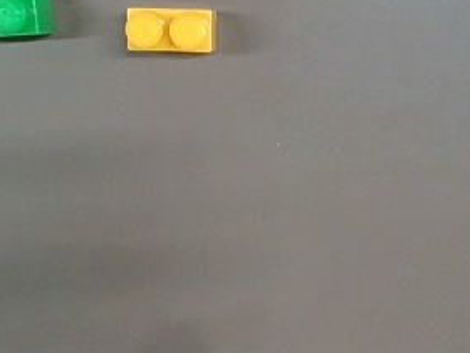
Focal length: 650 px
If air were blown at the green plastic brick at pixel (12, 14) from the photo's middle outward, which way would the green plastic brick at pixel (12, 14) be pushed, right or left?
left
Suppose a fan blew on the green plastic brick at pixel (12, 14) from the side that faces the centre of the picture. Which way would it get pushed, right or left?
left
